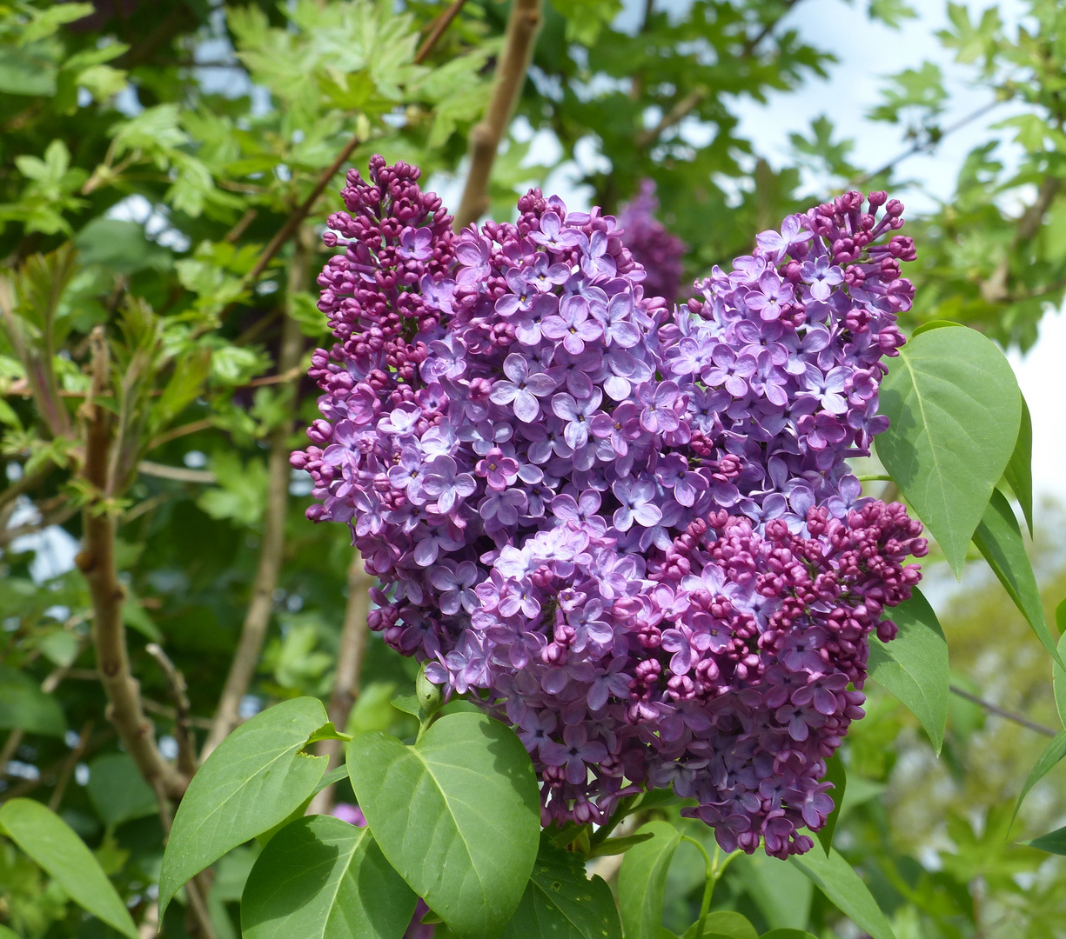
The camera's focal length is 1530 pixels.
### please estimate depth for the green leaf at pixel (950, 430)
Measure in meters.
It's roughly 0.340 meters from the lens.

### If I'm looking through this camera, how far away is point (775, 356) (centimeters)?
32.8 centimeters from the camera.

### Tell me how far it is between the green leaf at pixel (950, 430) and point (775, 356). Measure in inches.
Roughly 1.8 inches.

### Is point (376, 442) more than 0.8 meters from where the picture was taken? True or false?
false

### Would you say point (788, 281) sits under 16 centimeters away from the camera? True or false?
false

